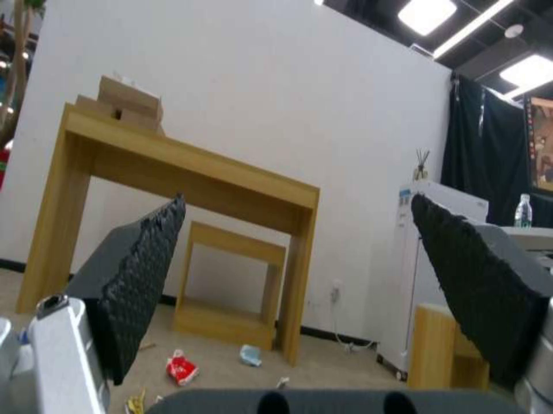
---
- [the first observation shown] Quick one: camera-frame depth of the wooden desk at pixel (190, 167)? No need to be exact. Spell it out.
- One hundred forty-five centimetres.
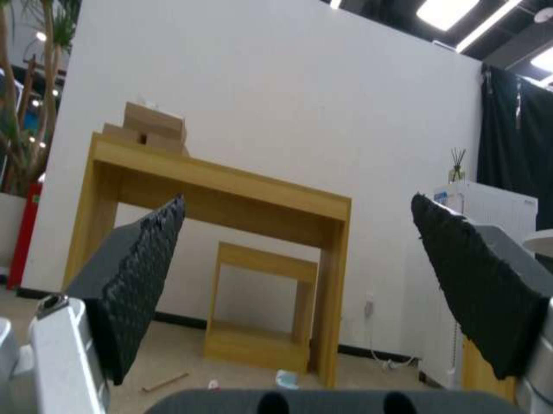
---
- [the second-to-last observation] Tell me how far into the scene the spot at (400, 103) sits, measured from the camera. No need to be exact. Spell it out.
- Two hundred fifty centimetres.
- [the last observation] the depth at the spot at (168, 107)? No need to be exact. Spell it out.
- Two hundred centimetres.
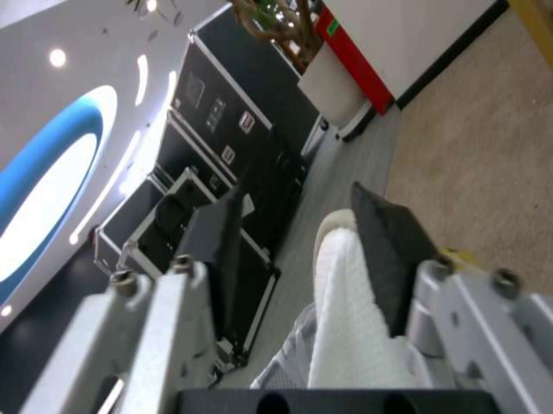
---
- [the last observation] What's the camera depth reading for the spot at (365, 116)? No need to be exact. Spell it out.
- One hundred seventy-three centimetres.
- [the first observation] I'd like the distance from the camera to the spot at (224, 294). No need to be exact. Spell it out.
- Two hundred five centimetres.
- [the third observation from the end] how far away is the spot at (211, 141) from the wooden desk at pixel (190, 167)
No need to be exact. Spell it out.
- Sixty-seven centimetres.
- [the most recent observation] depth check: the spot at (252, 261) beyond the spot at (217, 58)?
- No.
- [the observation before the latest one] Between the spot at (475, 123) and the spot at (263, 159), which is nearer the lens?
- The spot at (263, 159).
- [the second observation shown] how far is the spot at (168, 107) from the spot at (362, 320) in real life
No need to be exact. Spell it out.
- One hundred eighty-seven centimetres.
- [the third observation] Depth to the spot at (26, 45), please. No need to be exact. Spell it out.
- Three hundred two centimetres.
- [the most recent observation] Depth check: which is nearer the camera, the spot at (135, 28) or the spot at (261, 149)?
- The spot at (261, 149).
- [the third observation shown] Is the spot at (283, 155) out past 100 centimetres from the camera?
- Yes.
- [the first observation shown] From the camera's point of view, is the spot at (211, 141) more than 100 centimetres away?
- Yes.
